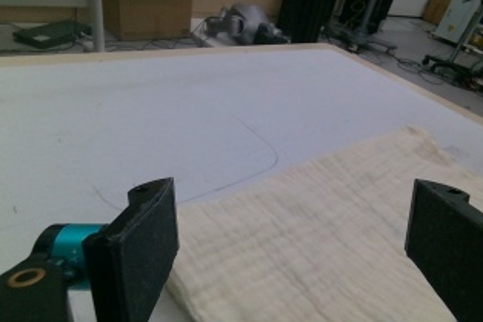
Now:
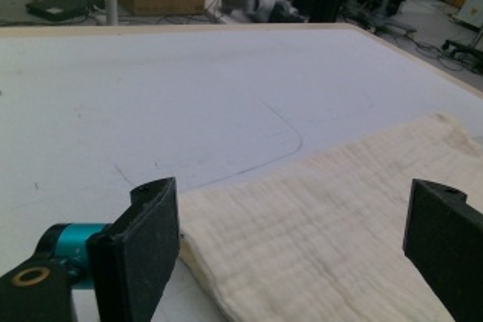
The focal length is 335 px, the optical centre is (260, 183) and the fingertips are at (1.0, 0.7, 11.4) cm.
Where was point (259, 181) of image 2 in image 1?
[232, 196]
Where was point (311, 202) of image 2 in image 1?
[283, 215]
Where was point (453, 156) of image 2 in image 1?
[423, 166]
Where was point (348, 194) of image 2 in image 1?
[320, 207]
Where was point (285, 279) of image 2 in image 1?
[257, 290]
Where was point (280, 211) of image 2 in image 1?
[253, 225]
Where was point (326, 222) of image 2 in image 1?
[298, 234]
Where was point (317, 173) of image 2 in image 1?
[290, 187]
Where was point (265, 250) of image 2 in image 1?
[237, 262]
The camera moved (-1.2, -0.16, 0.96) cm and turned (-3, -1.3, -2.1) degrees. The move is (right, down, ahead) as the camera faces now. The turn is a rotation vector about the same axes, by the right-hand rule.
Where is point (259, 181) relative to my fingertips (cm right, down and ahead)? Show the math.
Same point in image 1: (232, 196)
Lens distortion: small
Corrected for the turn = (232, 196) rotated by (3, 1.3, 2.1) degrees = (240, 178)
Shift in x = 240 - 259 = -19 px
Pixels from centre = 240 - 260 = -20 px
Depth = (focal length * move right - pixels from centre * move ahead) / shift = (335 * (-1.2) - (-20) * 0.96) / (-19) = (-402 - (-19.2)) / (-19) = -382.8 / (-19) = 20.1 cm
Right of the camera = (x - centre x) * depth / focal length = (259 - 260) * 20.1 / 335 = -0.1 cm
Down from the camera = (y - centre y) * depth / focal length = (181 - 183) * 20.1 / 335 = -0.1 cm
From the fingertips = (right, down, depth) - fingertips = (-0.1, -0.1, 20.1) - (1.0, 0.7, 11.4) = (-1.1, -0.8, 8.7) cm
Is that point where the fingertips would close? no
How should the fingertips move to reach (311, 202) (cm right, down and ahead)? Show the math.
Same point in image 1: (283, 215)
Lens distortion: small
Corrected for the turn = (283, 215) rotated by (3, 1.3, 2.1) degrees = (290, 198)
Shift in x = 290 - 311 = -21 px
Pixels from centre = 290 - 260 = 30 px
Depth = (focal length * move right - pixels from centre * move ahead) / shift = (335 * (-1.2) - 30 * 0.96) / (-21) = (-402 - 28.8) / (-21) = -430.8 / (-21) = 20.5 cm
Right of the camera = (x - centre x) * depth / focal length = (311 - 260) * 20.5 / 335 = 3.1 cm
Down from the camera = (y - centre y) * depth / focal length = (202 - 183) * 20.5 / 335 = 1.2 cm
From the fingertips = (right, down, depth) - fingertips = (3.1, 1.2, 20.5) - (1.0, 0.7, 11.4) = (2.1, 0.5, 9.1) cm
Is that point where the fingertips would close? no
